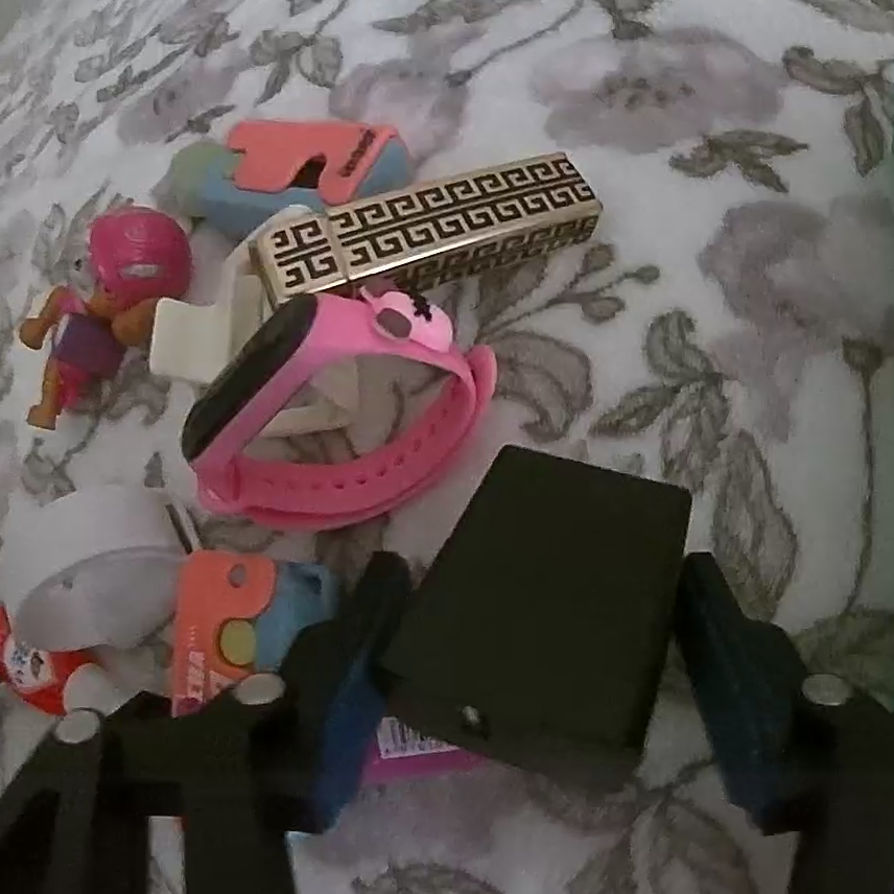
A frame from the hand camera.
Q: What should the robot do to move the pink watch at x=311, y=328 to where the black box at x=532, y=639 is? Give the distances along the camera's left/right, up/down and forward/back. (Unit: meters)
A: Right 0.039m, then down 0.049m, then back 0.014m
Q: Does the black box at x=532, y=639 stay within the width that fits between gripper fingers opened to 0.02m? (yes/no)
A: No
